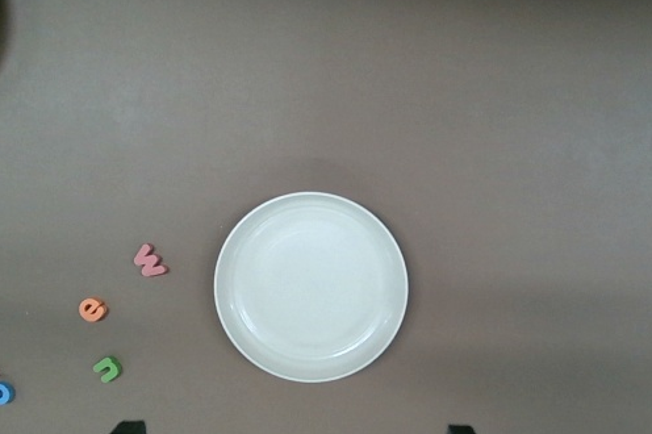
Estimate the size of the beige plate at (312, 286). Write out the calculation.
Real size: about 19.9 cm
Opposite edges: (213, 288), (408, 288)
Size in the image = 408 - 213 = 195 px
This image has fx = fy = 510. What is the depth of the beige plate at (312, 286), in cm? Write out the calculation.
Depth = focal length * real size / size in the image = 510 * 19.9 / 195 = 52.0 cm
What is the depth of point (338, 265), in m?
0.534
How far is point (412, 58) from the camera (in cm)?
51.0
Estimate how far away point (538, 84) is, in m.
0.510
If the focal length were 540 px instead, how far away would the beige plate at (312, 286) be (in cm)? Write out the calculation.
Depth = focal length * real size / size in the image = 540 * 19.9 / 195 = 55.1 cm
